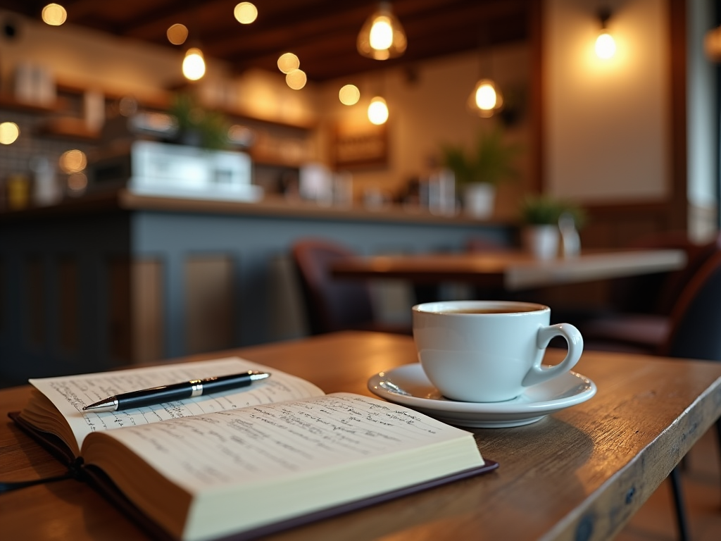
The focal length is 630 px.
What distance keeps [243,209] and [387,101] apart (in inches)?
195

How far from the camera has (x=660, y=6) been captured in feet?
14.1

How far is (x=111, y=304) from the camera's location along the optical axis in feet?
8.22

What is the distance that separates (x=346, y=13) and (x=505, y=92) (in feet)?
5.92

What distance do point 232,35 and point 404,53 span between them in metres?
1.75

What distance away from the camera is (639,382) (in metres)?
0.75

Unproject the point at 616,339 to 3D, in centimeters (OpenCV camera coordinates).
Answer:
(81, 22, 201)

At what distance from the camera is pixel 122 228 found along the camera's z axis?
2383mm

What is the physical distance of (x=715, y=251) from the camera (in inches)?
98.9

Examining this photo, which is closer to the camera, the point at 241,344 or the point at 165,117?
the point at 241,344

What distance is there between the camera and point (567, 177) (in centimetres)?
480

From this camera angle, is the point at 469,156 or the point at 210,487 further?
the point at 469,156

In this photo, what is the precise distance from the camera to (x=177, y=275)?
244cm

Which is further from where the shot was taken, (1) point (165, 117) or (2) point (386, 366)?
(1) point (165, 117)

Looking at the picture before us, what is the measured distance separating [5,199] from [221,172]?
2927 millimetres

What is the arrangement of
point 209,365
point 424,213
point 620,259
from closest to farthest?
1. point 209,365
2. point 620,259
3. point 424,213

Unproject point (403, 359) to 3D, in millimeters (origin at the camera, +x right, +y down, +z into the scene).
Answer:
(62, 130, 929)

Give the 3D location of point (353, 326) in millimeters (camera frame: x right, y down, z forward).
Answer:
(-27, 224, 2533)

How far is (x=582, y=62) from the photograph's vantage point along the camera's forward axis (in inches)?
184

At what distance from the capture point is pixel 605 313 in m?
2.88

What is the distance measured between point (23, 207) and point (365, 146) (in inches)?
191

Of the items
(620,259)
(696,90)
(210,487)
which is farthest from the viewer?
(696,90)

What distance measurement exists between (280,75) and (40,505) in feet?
23.8
